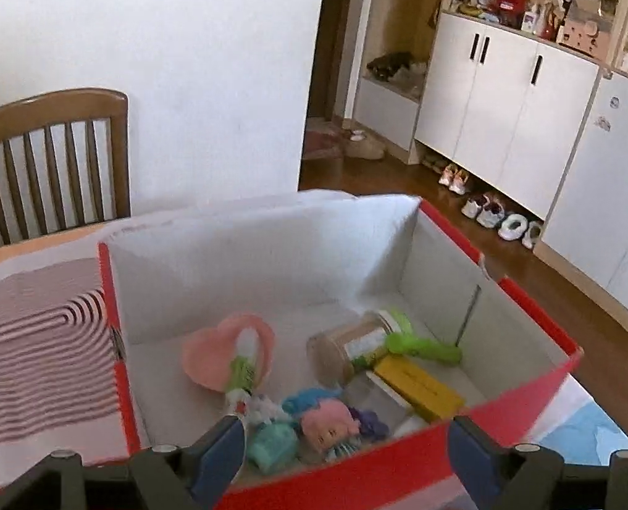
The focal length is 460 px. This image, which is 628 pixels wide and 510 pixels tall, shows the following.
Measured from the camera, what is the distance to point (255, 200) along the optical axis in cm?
58.7

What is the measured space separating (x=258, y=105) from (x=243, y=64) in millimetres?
132

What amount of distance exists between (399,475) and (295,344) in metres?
0.171

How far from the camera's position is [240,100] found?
119.9cm

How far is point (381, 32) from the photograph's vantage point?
2827 mm

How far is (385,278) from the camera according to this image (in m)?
0.449

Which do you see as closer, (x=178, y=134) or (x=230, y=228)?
(x=230, y=228)

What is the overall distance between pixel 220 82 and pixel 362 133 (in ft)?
5.845

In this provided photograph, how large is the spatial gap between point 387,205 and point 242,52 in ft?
2.963

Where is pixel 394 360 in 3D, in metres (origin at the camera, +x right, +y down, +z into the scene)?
(0.061, 0.080, 0.343)

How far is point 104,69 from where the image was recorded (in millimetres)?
965

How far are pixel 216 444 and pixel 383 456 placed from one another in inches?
4.65

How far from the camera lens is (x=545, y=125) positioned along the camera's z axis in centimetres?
184.7

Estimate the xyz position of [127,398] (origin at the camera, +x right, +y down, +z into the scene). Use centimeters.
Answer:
(-9.3, 6.7, 20.6)

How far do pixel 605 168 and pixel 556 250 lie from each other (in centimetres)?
47.3

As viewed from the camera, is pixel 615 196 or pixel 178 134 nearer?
pixel 178 134

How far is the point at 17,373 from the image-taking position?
0.316 metres

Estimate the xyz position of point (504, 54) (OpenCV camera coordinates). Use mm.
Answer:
(888, -997, 1950)

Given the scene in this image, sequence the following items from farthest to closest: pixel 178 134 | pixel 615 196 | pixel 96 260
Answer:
pixel 615 196
pixel 178 134
pixel 96 260

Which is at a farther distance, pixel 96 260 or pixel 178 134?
pixel 178 134

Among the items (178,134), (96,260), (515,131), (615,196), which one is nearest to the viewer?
(96,260)

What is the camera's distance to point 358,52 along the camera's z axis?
284.1cm

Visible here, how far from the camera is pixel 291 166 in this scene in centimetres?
140.7
